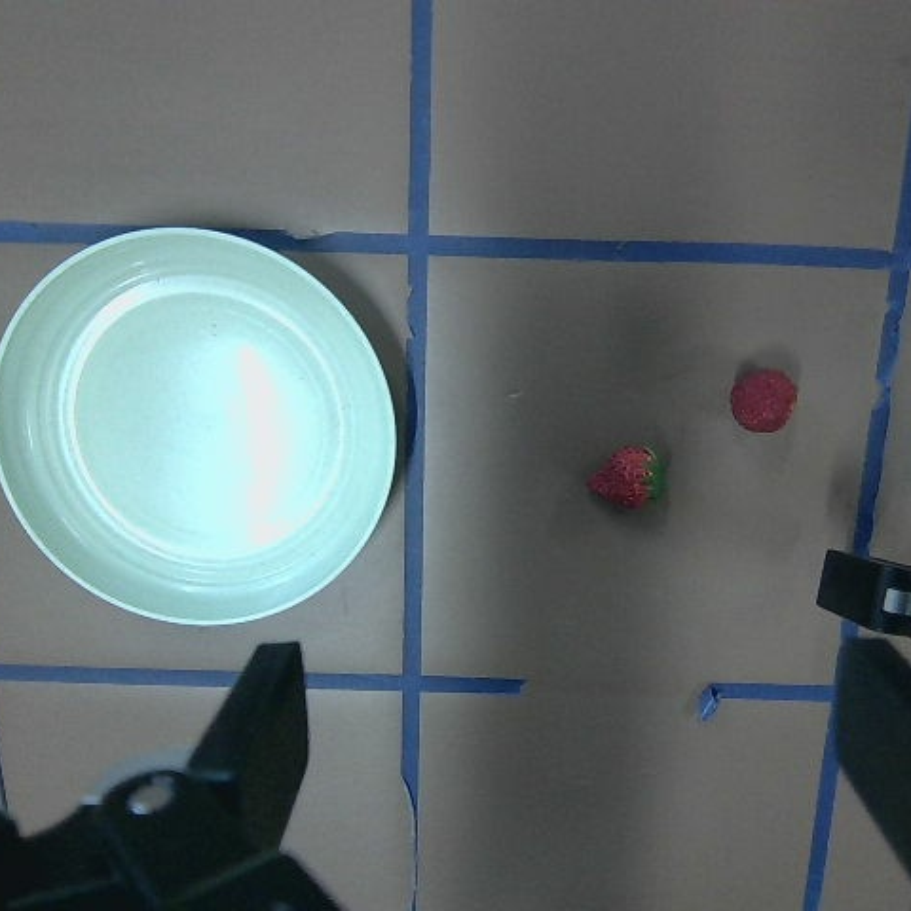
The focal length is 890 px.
> Pulling the strawberry located at x=631, y=483 to centre it in the picture: is the leading edge its right or left side?
left
> Set down on a tray, which would leave less free space on it, the plate located at x=192, y=427 or the strawberry located at x=631, y=483?
the plate
